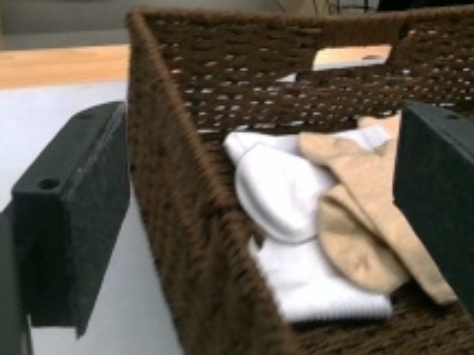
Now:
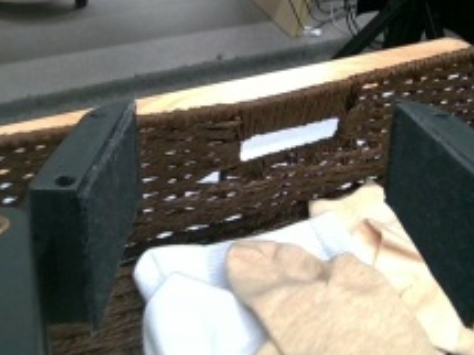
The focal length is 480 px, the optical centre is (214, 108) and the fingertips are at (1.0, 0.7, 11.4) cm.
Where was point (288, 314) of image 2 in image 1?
[354, 168]
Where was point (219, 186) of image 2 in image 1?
[295, 85]
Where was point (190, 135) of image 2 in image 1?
[282, 36]
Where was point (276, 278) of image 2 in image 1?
[340, 153]
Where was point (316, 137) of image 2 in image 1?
[371, 62]
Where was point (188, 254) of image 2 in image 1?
[264, 139]
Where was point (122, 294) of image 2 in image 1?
[212, 161]
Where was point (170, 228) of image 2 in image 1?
[248, 121]
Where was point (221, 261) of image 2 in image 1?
[293, 143]
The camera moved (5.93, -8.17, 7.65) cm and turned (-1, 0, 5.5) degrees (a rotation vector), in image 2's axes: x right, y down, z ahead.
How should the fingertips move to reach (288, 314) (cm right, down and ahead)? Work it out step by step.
Match in image 1: (354, 168)
Lens distortion: small
Corrected for the turn = (354, 168) rotated by (1, 0, -5.5) degrees = (358, 146)
Parallax in y = 146 - 314 = -168 px
Pixels from centre = 146 - 108 = 38 px
Depth = (focal length * move down - pixels from centre * move ahead) / parallax = (480 * (-8.17) - 38 * 7.65) / (-168) = (-3921.6 - 290.7) / (-168) = -4212.3 / (-168) = 25.1 cm
Right of the camera = (x - centre x) * depth / focal length = (288 - 214) * 25.1 / 480 = 3.9 cm
Down from the camera = (y - centre y) * depth / focal length = (314 - 108) * 25.1 / 480 = 10.8 cm
Offset = (right, down, depth) - fingertips = (3.9, 10.8, 25.1) - (1.0, 0.7, 11.4) = (2.9, 10.1, 13.7) cm
Would closing now pinch that exact spot? no
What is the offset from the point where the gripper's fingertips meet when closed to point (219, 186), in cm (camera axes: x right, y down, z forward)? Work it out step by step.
Match in image 1: (295, 85)
Lens distortion: small
Corrected for the turn = (295, 85) rotated by (1, 0, -5.5) degrees = (292, 69)
Parallax in y = 69 - 186 = -117 px
Pixels from centre = 69 - 108 = -39 px
Depth = (focal length * move down - pixels from centre * move ahead) / parallax = (480 * (-8.17) - (-39) * 7.65) / (-117) = (-3921.6 - (-298.35)) / (-117) = -3623.25 / (-117) = 31.0 cm
Right of the camera = (x - centre x) * depth / focal length = (219 - 214) * 31.0 / 480 = 0.3 cm
Down from the camera = (y - centre y) * depth / focal length = (186 - 108) * 31.0 / 480 = 5.0 cm
Offset = (right, down, depth) - fingertips = (0.3, 5.0, 31.0) - (1.0, 0.7, 11.4) = (-0.7, 4.3, 19.6) cm
Would closing now pinch that exact spot? no
